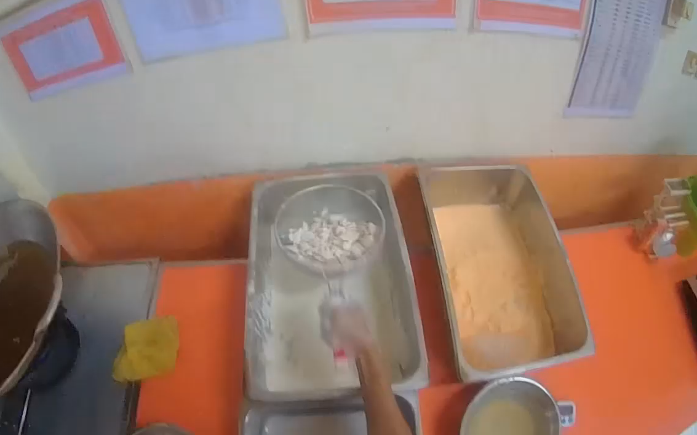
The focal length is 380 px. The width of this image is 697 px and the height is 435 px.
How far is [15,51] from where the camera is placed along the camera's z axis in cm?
51.5

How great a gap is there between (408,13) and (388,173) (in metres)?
0.43

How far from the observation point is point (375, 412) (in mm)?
513

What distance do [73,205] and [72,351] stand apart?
16.92 inches

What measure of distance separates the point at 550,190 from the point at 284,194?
0.72m

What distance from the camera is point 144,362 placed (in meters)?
0.71

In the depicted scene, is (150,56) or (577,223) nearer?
(150,56)

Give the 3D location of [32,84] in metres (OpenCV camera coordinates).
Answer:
(-0.689, -0.308, 0.585)

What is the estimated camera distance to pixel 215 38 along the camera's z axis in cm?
63.5

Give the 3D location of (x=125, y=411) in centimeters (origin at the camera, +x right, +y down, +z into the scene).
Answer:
(-46.4, 43.8, 64.3)

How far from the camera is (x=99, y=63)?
2.015ft

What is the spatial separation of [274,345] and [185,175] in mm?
486

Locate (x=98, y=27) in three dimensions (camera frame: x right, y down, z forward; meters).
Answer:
(-0.472, -0.385, 0.553)

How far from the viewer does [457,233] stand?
0.93 metres

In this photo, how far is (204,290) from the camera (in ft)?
2.91

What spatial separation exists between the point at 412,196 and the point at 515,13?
518 millimetres

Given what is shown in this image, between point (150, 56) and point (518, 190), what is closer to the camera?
point (150, 56)

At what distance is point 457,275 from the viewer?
34.72 inches

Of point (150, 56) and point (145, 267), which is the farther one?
point (145, 267)

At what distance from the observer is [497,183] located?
0.95 meters

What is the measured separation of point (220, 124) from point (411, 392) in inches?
27.00
